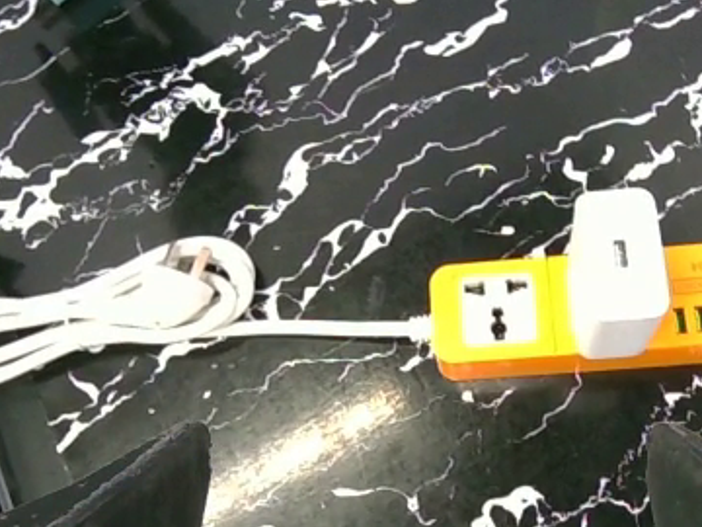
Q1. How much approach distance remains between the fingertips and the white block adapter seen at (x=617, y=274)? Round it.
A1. Approximately 0.13m.

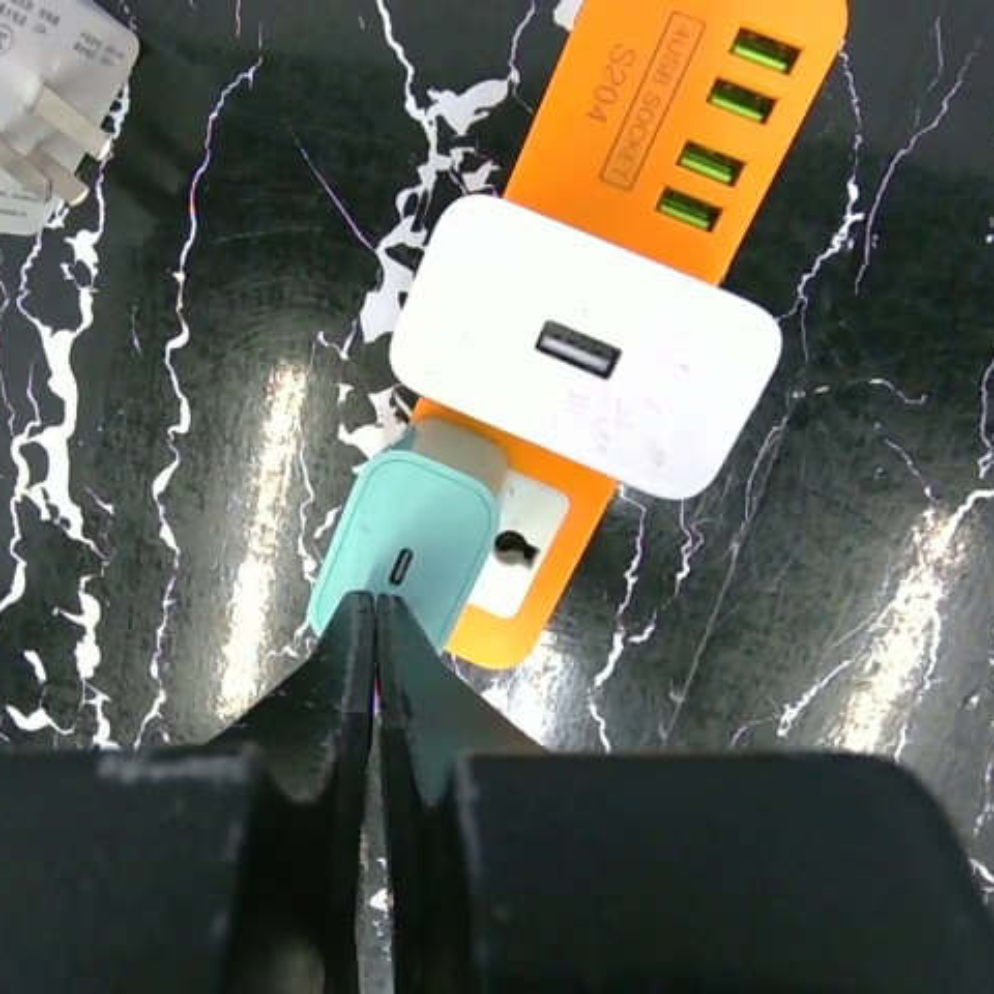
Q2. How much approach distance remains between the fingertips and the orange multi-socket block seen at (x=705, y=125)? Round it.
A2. Approximately 0.08m.

